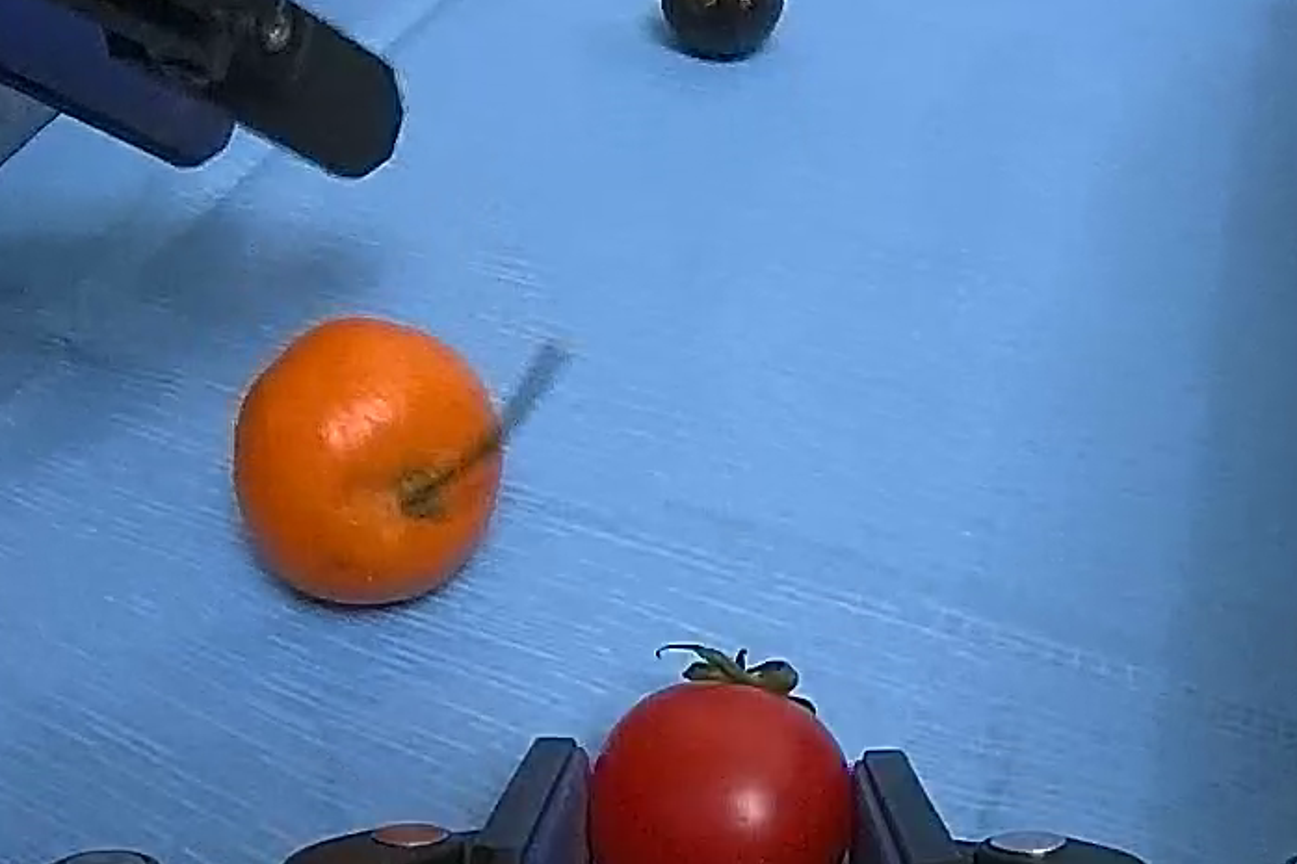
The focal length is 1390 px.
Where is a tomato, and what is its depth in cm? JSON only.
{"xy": [720, 796], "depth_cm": 13.5}
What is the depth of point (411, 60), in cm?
31.4
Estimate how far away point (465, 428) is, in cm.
19.6
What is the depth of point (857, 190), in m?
0.277
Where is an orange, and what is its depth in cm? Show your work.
Location: (368, 435)
Endpoints: (367, 318), (367, 604)
Size in the image = 604 - 318 = 286 px
Physical size ≈ 4.1 cm
Depth = focal length * physical size / size in the image = 1390 * 4.1 / 286 = 19.9 cm
